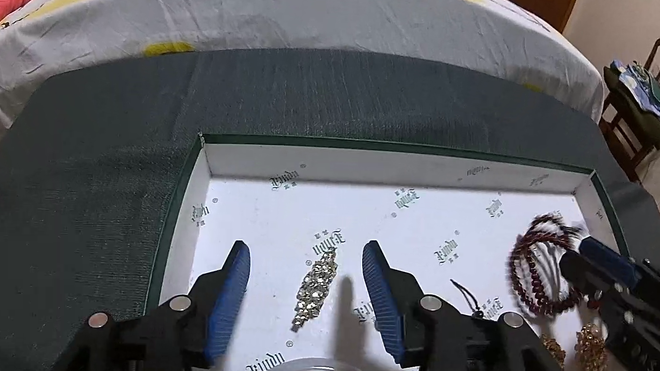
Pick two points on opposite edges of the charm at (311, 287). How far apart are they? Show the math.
Real size ~ 1.4 cm
Opposite edges: (301, 283), (327, 294)
Apparent size = sqrt((327 - 301)**2 + (294 - 283)**2) = 28 px
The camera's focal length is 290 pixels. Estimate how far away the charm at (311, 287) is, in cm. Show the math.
Depth = focal length * real size / apparent size = 290 * 1.4 / 28 = 14.5 cm
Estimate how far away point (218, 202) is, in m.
0.163
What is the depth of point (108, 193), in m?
0.161
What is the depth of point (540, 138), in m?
0.258
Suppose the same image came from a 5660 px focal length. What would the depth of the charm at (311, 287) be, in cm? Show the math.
Depth = focal length * real size / apparent size = 5660 * 1.4 / 28 = 283.0 cm
